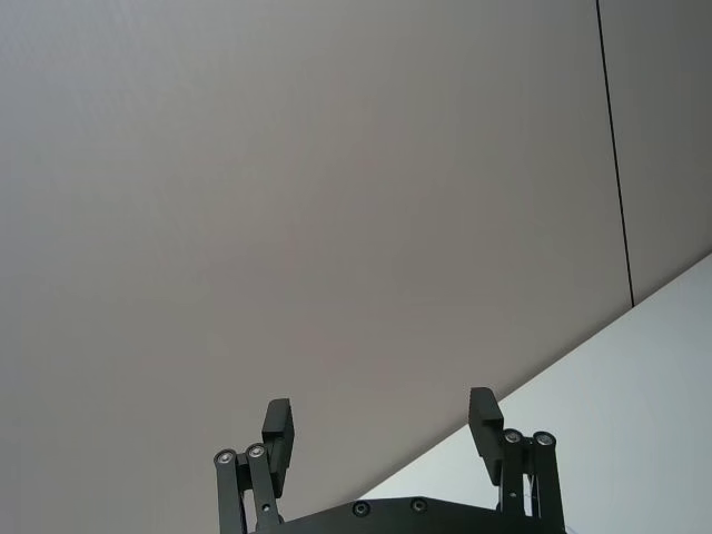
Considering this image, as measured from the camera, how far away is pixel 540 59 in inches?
16.60

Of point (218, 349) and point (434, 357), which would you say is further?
point (434, 357)

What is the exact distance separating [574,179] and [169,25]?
407mm

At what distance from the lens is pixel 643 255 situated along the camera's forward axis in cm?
55.0

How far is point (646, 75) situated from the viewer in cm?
49.7

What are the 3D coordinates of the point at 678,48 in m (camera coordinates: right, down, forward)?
(0.380, -0.251, 0.515)

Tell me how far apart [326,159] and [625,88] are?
37.1 cm

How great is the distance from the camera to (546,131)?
1.444ft

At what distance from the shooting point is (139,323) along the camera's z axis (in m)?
0.299

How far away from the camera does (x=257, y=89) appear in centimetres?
30.9

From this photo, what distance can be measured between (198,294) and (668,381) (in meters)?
0.432

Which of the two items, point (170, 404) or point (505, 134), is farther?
point (505, 134)

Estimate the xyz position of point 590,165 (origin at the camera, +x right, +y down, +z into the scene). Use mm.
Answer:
(254, -104, 477)

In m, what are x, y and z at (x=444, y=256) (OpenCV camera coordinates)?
(0.080, -0.004, 0.406)

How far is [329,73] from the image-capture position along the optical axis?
0.331 meters

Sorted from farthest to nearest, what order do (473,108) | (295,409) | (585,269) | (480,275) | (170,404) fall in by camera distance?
(585,269) > (480,275) > (473,108) > (295,409) > (170,404)

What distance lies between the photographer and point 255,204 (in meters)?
0.321

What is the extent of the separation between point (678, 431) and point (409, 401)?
22.4 cm

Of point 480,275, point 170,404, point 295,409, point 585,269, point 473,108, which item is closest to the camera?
point 170,404

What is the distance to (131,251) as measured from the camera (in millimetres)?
289

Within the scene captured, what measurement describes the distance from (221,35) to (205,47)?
1.5 centimetres

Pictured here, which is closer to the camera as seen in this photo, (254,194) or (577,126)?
(254,194)

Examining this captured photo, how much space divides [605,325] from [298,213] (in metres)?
0.418
